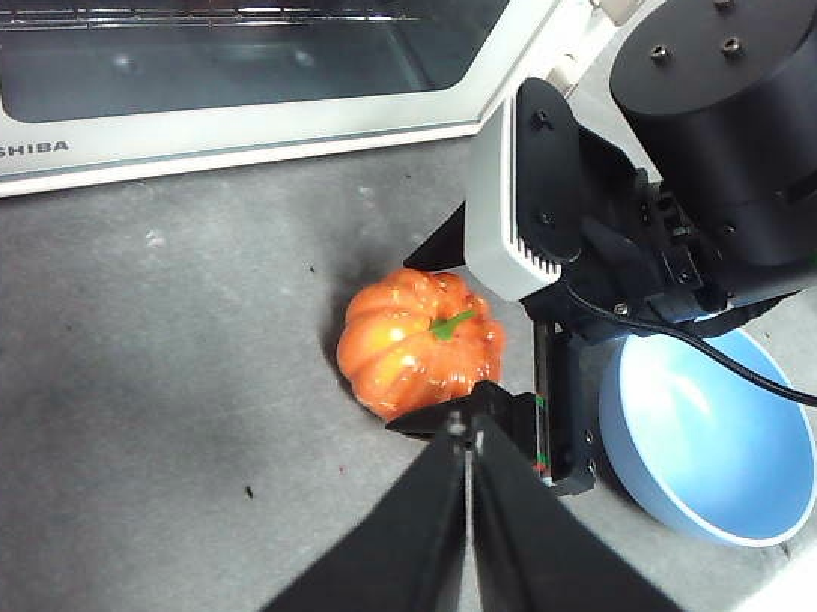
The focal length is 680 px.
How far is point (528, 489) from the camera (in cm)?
9.0
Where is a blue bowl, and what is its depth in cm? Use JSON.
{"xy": [715, 453], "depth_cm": 42.3}
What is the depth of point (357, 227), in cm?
40.1
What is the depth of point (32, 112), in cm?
26.9
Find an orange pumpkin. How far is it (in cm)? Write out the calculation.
Position in the image: (420, 340)
Endpoints: (344, 376), (487, 305)
Span in pixels = √((487 − 344)² + (376 − 305)²) = 160 px
Real span ≈ 8.3 cm
Depth = focal length × real span ÷ span in pixels = 680 × 8.3 ÷ 160 = 35.3 cm
